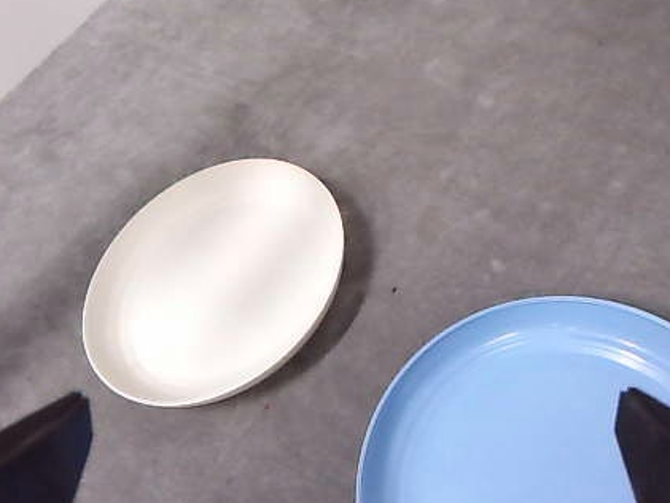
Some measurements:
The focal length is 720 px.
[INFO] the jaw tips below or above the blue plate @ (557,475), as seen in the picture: above
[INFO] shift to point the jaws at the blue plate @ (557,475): right 103 millimeters and down 169 millimeters
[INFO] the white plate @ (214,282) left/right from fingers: left 101 millimeters
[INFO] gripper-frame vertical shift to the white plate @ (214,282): down 143 millimeters
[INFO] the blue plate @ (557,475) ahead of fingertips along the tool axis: 191 millimeters
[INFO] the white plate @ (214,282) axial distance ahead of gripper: 368 millimeters
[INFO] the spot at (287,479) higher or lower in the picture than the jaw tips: lower
